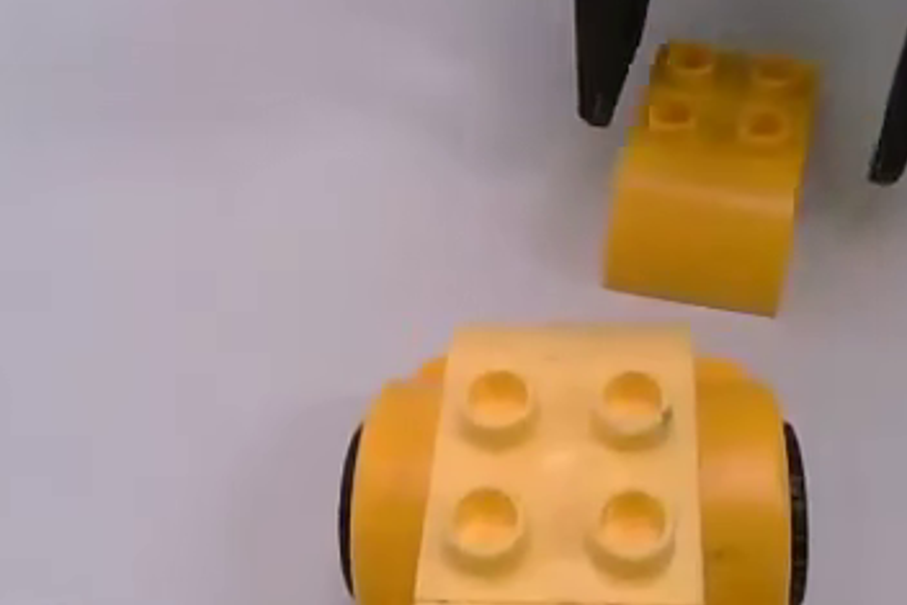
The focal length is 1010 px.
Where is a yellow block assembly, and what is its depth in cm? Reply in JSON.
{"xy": [578, 541], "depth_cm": 11.4}
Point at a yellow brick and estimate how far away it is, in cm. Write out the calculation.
Location: (565, 480)
Opposite edges: (434, 467), (696, 467)
Apparent size = 696 - 434 = 262 px
Real size: about 3.1 cm
Distance from the camera = focal length * real size / apparent size = 1010 * 3.1 / 262 = 12.0 cm
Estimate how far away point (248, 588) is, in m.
0.153
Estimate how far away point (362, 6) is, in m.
0.249
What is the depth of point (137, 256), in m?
0.198
